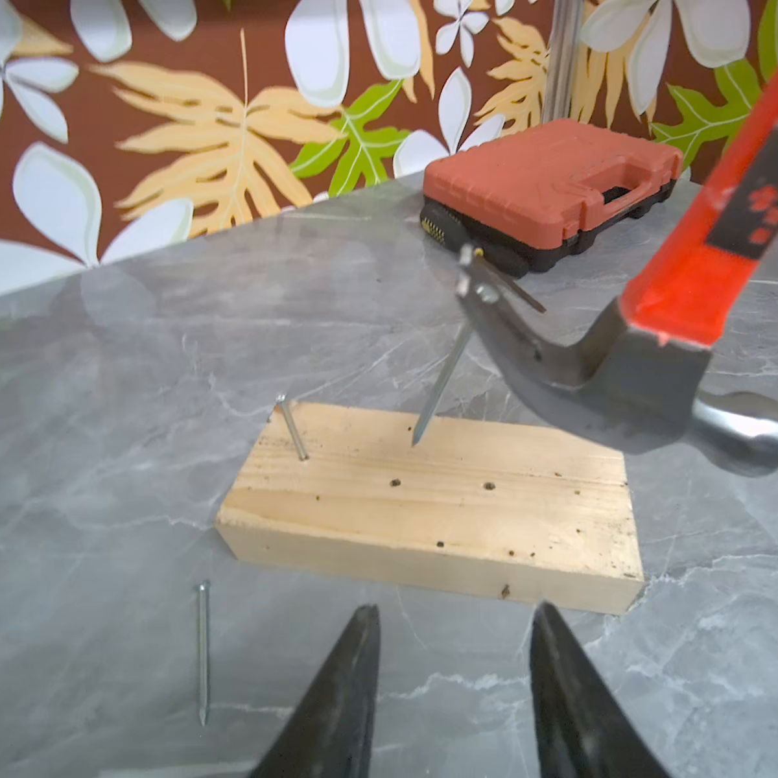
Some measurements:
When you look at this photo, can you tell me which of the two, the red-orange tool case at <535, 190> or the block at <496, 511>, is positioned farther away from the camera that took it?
That would be the red-orange tool case.
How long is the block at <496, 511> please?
200 mm end to end.
